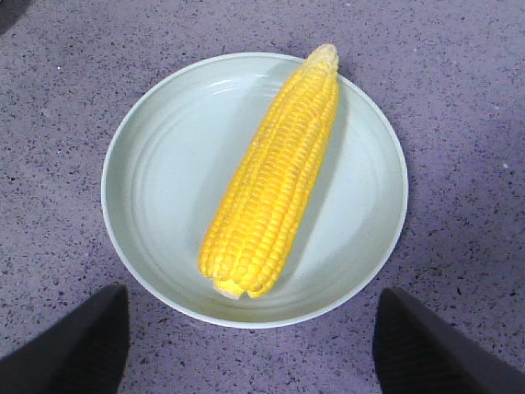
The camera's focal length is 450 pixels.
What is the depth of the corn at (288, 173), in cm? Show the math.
True span ≈ 4.5 cm
Edges: (245, 155), (313, 184)
Apparent span = √((313 - 245)² + (184 - 155)²) = 74 px
Depth = focal length × true span / apparent span = 450 × 4.5 / 74 = 27.4 cm
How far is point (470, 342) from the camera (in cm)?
9.2
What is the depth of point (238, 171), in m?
0.276
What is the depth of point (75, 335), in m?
0.088
